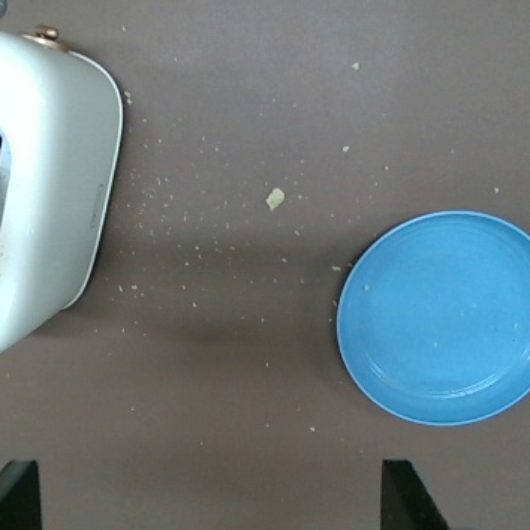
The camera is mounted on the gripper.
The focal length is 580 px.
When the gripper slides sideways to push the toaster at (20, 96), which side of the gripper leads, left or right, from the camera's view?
left
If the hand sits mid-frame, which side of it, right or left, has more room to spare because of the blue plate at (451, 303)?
left
